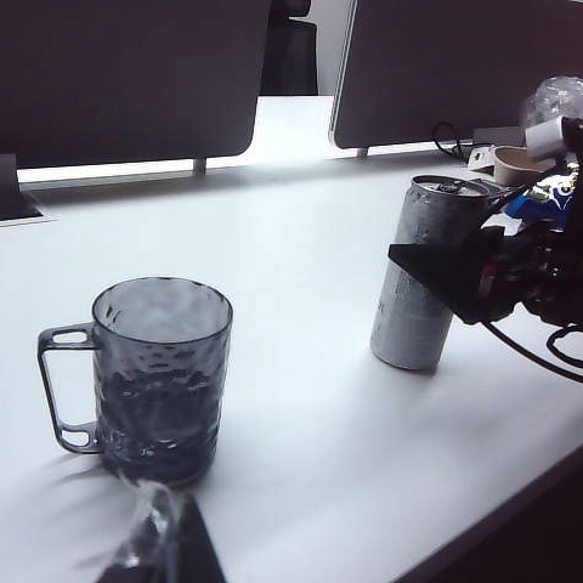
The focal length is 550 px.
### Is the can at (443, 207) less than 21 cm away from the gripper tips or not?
No

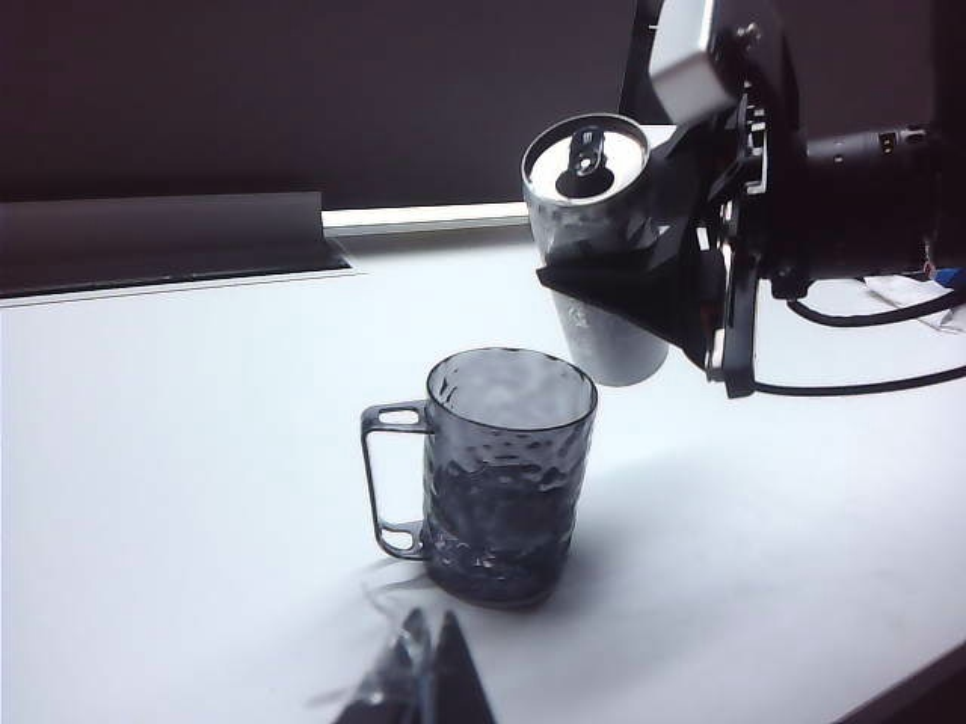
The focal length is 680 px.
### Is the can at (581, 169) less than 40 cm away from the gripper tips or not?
Yes

